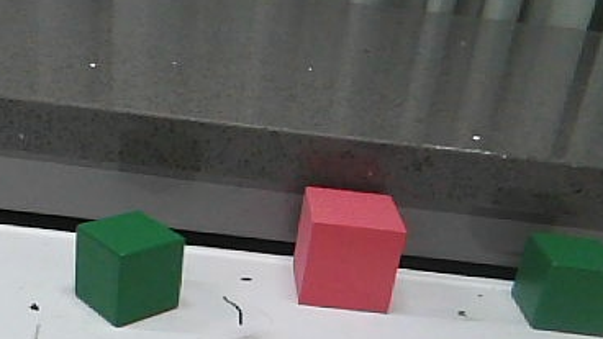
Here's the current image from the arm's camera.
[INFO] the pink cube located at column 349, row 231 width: 6.5 cm
